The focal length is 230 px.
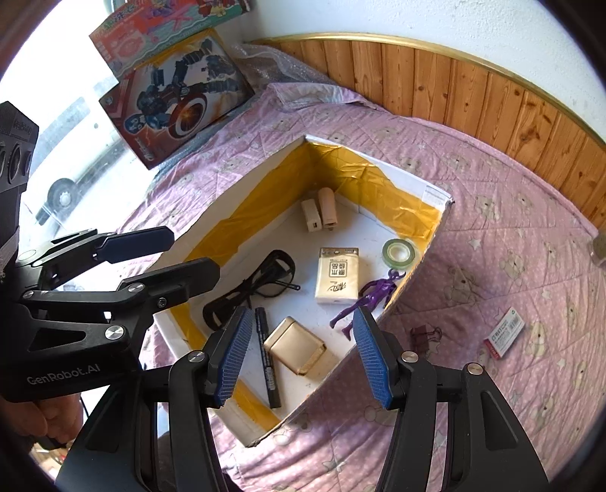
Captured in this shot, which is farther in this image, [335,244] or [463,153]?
[463,153]

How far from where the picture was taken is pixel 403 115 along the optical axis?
1.712 feet

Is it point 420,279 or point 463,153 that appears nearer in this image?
point 420,279

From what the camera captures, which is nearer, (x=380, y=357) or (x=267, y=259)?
(x=380, y=357)

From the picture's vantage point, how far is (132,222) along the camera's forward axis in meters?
0.485

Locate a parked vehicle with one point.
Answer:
(64,189)

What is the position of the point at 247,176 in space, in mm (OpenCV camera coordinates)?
(-68, -97, 289)

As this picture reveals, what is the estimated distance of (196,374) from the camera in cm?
6.8

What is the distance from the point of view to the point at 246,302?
318 mm

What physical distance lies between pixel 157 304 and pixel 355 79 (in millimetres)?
717

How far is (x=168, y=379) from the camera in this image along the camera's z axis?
0.213ft

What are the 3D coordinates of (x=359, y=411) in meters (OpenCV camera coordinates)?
(0.070, 0.187, 0.220)

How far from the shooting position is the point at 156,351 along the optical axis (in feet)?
0.961

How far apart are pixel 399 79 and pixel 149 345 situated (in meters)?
0.796

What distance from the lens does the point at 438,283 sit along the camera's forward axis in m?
0.283

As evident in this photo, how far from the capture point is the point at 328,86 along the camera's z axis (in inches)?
22.06

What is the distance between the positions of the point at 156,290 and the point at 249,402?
192mm

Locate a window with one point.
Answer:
(76, 125)

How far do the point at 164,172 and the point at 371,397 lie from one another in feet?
2.235
